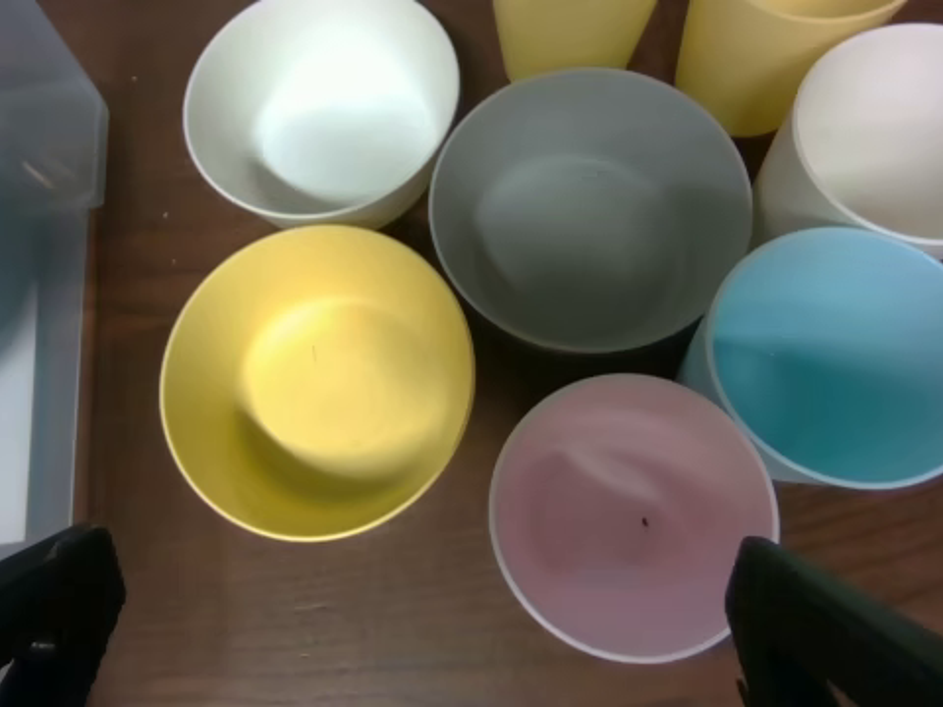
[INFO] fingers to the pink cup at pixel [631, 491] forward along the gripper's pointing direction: 13.2 centimetres.
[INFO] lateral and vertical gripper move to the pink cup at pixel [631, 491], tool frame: 8.4 centimetres to the right; 8.2 centimetres down.
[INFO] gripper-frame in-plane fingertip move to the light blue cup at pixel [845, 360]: 15.7 centimetres to the right; 2.8 centimetres down.
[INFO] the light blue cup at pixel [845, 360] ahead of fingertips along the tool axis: 13.8 centimetres.
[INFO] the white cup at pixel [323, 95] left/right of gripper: Left.
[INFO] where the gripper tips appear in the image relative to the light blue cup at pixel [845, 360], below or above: Below.
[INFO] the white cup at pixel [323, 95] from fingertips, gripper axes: 4.7 centimetres to the left; 5.5 centimetres up; 26.9 centimetres forward.
